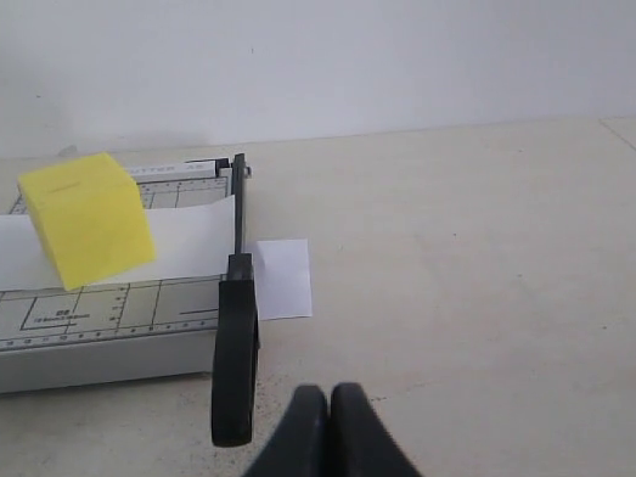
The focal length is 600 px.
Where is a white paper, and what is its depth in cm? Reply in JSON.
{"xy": [281, 262], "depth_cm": 47.7}
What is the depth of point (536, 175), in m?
0.578
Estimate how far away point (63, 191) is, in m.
0.379
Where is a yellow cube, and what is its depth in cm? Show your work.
Pixel: (84, 203)
Endpoints: (69, 162), (109, 275)
Apparent size = √((109 - 69)² + (275 - 162)²) = 120 px
True size ≈ 8.2 cm
Depth = focal length · true size / apparent size = 600 · 8.2 / 120 = 41.0 cm
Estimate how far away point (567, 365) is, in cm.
37.3
